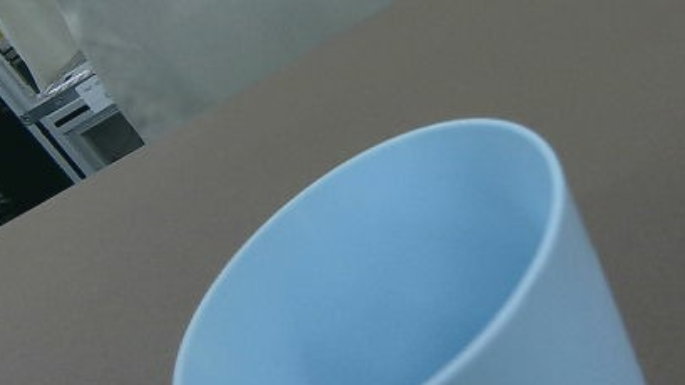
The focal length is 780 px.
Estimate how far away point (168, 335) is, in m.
0.327
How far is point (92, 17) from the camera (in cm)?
112.7
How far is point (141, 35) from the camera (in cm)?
113.8
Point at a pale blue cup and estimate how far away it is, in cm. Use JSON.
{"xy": [416, 327], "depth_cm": 18.5}
